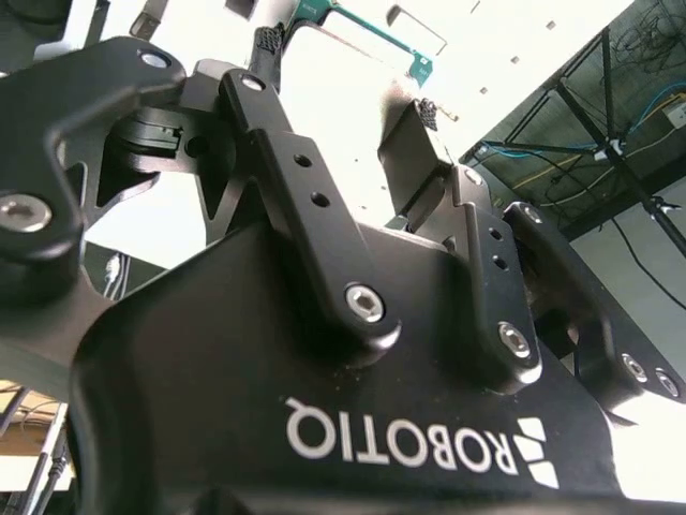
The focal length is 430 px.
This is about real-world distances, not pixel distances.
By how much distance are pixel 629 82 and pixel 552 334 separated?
162.8cm

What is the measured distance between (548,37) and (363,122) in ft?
1.203

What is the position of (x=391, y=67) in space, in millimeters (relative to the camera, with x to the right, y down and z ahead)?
(18, -66, 148)

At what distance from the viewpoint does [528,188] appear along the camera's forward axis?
166.6cm

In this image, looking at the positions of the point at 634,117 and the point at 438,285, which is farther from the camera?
the point at 634,117

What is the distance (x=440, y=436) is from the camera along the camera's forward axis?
2.70 inches

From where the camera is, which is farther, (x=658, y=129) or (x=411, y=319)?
(x=658, y=129)

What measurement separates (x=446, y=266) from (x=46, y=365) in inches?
3.14

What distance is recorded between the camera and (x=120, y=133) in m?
0.106

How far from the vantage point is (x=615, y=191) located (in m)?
1.684

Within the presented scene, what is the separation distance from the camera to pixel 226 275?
74 mm

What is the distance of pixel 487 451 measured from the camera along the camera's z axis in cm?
7.1

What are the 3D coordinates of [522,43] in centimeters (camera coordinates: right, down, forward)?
(18.1, -21.0, 41.6)

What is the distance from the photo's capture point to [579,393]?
0.297 feet

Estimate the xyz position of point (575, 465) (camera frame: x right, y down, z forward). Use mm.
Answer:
(43, 38, 77)

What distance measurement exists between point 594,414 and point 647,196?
113.8cm

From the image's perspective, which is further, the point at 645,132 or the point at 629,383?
the point at 645,132

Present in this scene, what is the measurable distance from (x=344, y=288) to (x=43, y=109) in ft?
0.211

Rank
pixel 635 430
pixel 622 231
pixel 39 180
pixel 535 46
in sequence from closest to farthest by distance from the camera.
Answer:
pixel 39 180 < pixel 635 430 < pixel 535 46 < pixel 622 231

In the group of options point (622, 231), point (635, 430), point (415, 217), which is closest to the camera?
point (635, 430)

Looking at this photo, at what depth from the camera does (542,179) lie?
163.2 centimetres

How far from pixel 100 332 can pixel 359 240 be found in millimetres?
46

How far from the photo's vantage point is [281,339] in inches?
2.74
